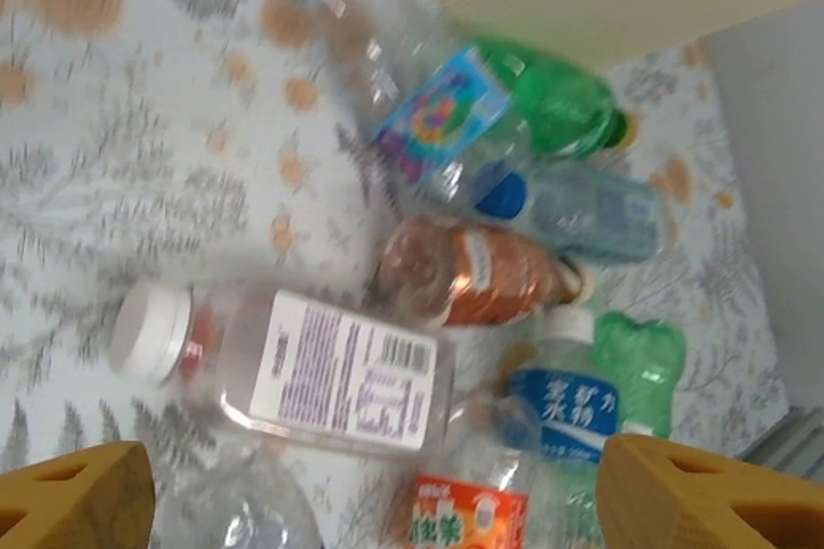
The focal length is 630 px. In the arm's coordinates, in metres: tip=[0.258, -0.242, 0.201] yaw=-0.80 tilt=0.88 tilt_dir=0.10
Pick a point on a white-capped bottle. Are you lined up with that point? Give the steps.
White-capped bottle: at (320, 371)
Spot straight below the gripper: (84, 408)
Offset right in the picture ≈ 0.087 m
Offset up in the picture ≈ 0.013 m
Picture right, in the arm's axes = (cos(yaw), sin(yaw)) = (cos(-0.80), sin(-0.80)) = (0.697, -0.717)
Picture up, in the arm's axes = (-sin(yaw), cos(yaw)) = (0.717, 0.697)
Move = offset right × picture right + offset up × picture up = 0.087 × (0.697, -0.717) + 0.013 × (0.717, 0.697) = (0.070, -0.053) m
Target = tip + move = (0.258, -0.242) + (0.070, -0.053) = (0.328, -0.295) m
Length of the move = √(0.070² + (-0.053)²) = 0.088 m
Lined up (within 0.02 m)? 0.088 ≥ 0.02, so no
